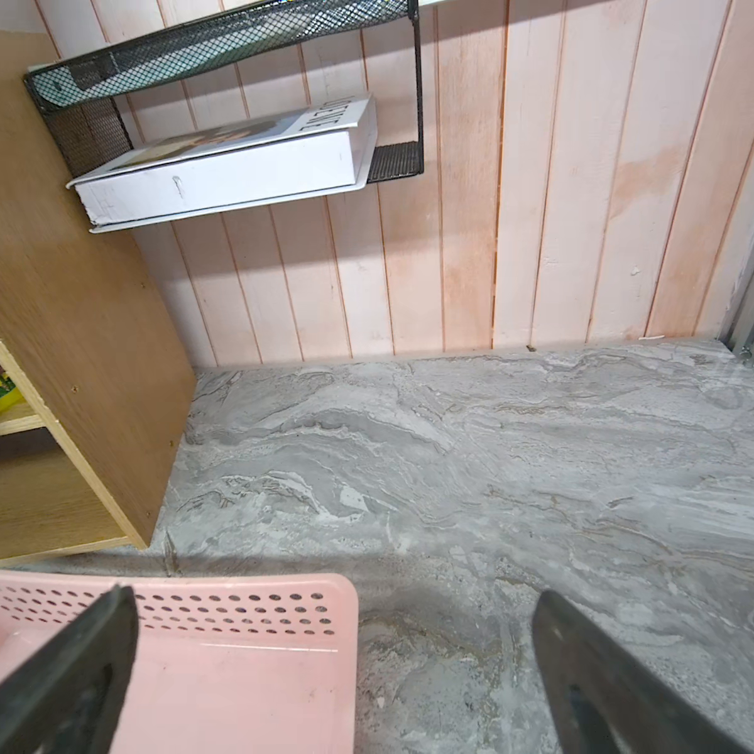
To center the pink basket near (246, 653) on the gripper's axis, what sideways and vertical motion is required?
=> 7 centimeters left and 24 centimeters down, roughly.
